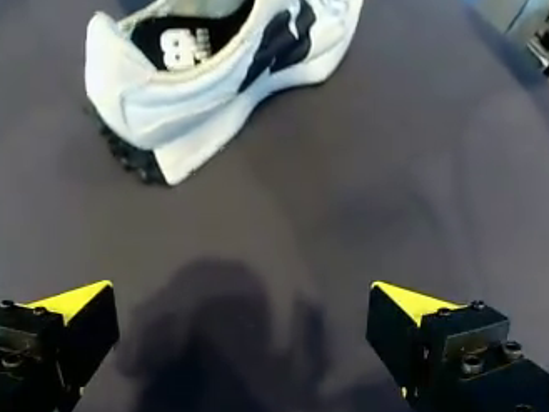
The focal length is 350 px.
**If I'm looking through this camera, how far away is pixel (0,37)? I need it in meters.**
Approximately 0.282 meters.

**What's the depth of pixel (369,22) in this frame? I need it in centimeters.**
Approximately 33.4 centimeters.

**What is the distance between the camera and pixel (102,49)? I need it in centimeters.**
Approximately 15.1 centimeters.

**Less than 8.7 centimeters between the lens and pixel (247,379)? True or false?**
False.

